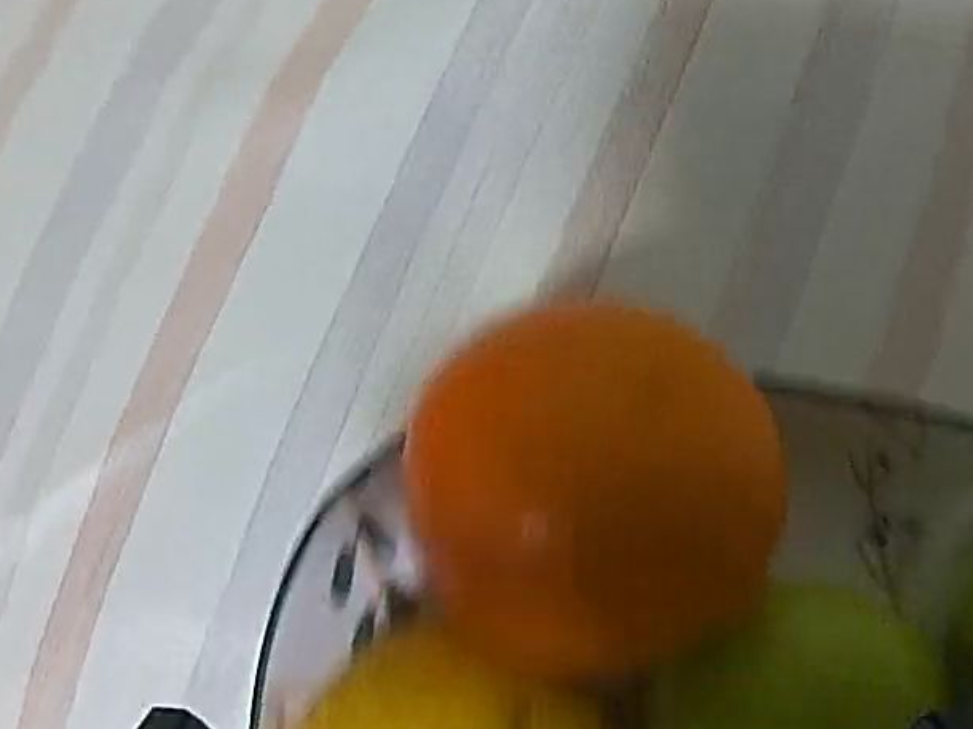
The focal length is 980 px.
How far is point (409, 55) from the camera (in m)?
0.232
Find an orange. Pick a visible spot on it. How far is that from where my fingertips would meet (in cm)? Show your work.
Where the fingertips would meet: at (553, 702), depth ≈ 13.1 cm
Orange: at (594, 480), depth ≈ 14.2 cm
Ahead = object depth - fingertip depth = 14.2 - 13.1 = 1.1 cm
Right of the fingertips ≈ 0.6 cm
Down from the fingertips ≈ -3.0 cm
Distance = sqrt(ahead^2 + right^2 + down^2) = sqrt(1.1^2 + 0.6^2 + (-3.0)^2) = 3.3 cm
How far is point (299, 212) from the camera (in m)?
0.228
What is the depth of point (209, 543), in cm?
22.0
